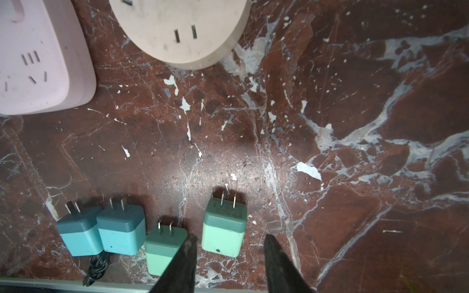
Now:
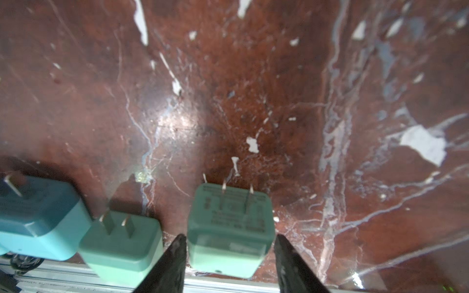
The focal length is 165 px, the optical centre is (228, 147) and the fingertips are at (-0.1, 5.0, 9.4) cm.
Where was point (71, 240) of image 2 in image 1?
[138, 240]
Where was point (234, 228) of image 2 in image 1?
[227, 215]
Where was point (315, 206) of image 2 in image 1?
[273, 210]
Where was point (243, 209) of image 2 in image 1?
[232, 208]
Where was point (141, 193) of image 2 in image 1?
[179, 210]
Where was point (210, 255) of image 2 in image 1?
[214, 232]
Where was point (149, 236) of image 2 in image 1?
[181, 237]
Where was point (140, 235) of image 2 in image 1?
[176, 235]
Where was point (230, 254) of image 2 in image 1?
[225, 231]
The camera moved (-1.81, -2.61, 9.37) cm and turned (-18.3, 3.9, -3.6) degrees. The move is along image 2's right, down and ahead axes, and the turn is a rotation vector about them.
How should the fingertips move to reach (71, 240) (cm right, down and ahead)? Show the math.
Match in image 1: (138, 240)
Lens distortion: small
With the camera's turn undone = (138, 240) rotated by (18.3, -3.9, 3.6) degrees = (130, 176)
Shift in y = 176 - 240 = -64 px
Pixels from centre = 176 - 147 = 29 px
Depth = (focal length · move down - pixels from centre · move ahead) / shift = (165 · (-2.61) - 29 · 9.37) / (-64) = (-430.65 - 271.73) / (-64) = -702.38 / (-64) = 11.0 cm
Right of the camera ≈ -10.5 cm
Down from the camera ≈ 5.8 cm
Offset = (right, down, depth) - fingertips = (-10.5, 5.8, 11.0) - (-0.1, 5.0, 9.4) = (-10.4, 0.8, 1.6) cm
If I closed now, would that point be between the fingertips? no
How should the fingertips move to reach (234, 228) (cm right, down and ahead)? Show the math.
Match in image 1: (227, 215)
Lens distortion: small
With the camera's turn undone = (227, 215) rotated by (18.3, -3.9, 3.6) degrees = (214, 158)
Shift in y = 158 - 228 = -70 px
Pixels from centre = 158 - 147 = 11 px
Depth = (focal length · move down - pixels from centre · move ahead) / shift = (165 · (-2.61) - 11 · 9.37) / (-70) = (-430.65 - 103.07) / (-70) = -533.72 / (-70) = 7.6 cm
Right of the camera ≈ 0.3 cm
Down from the camera ≈ 3.5 cm
Offset = (right, down, depth) - fingertips = (0.3, 3.5, 7.6) - (-0.1, 5.0, 9.4) = (0.4, -1.5, -1.8) cm
If I closed now, would that point be between the fingertips? no
